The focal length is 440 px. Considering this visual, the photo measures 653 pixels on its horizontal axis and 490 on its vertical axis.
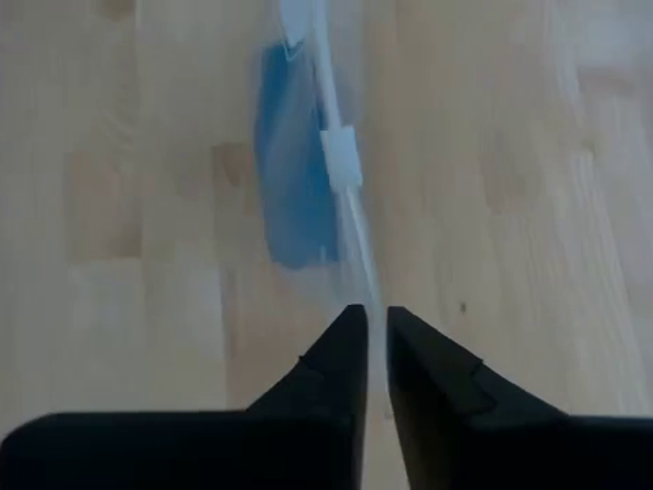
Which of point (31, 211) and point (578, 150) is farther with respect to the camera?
point (578, 150)

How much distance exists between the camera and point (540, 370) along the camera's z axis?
268 mm

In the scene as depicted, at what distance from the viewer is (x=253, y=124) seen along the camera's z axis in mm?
279

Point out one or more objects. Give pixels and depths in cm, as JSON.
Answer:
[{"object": "bandage", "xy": [295, 164], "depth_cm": 27.6}]

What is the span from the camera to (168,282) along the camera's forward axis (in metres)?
0.26

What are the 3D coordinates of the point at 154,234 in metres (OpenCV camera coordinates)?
(-0.101, -0.006, 0.259)

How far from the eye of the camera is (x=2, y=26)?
274 mm

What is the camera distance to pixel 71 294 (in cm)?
24.8

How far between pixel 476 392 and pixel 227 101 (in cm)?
25.8

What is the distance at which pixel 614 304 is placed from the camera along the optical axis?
28.2cm

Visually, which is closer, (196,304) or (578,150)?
(196,304)

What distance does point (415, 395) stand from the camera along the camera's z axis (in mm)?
80

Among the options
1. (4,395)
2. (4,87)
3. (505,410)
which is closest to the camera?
(505,410)

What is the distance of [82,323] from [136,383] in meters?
0.04

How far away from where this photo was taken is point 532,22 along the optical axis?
31.8 cm

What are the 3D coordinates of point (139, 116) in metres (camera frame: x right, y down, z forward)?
(-0.115, -0.079, 0.272)

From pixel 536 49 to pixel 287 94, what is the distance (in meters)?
0.18

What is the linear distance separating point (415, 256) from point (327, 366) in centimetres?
21.0
